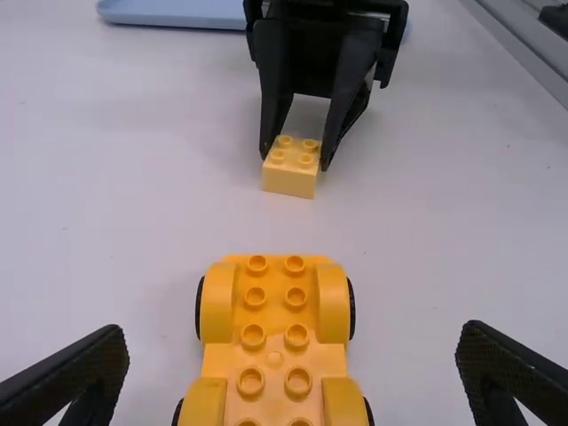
What planar nudge makes the fingers point straight at the yellow block at pixel (x=290, y=168) (inches)? -> 0.0 in to the left and 0.4 in up.
how far away is the yellow block at pixel (x=290, y=168) from the camera in this shot
Measure in inches. -> The yellow block at pixel (x=290, y=168) sits about 7.9 in away.
